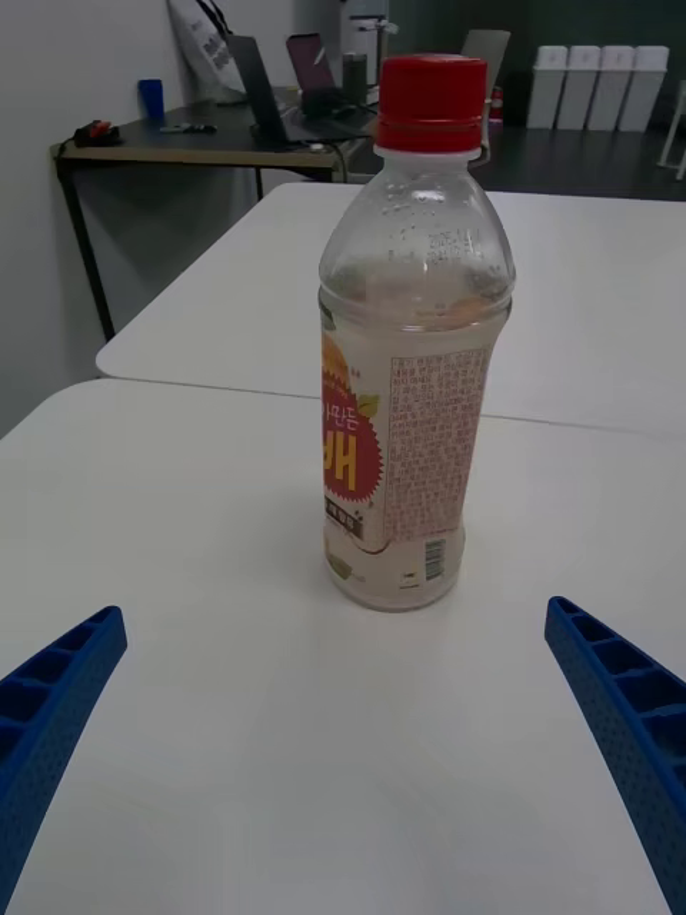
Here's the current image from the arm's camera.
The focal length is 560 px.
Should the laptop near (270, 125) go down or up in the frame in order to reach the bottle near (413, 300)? down
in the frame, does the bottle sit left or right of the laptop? right
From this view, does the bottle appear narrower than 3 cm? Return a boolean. false
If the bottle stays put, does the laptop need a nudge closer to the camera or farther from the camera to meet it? closer
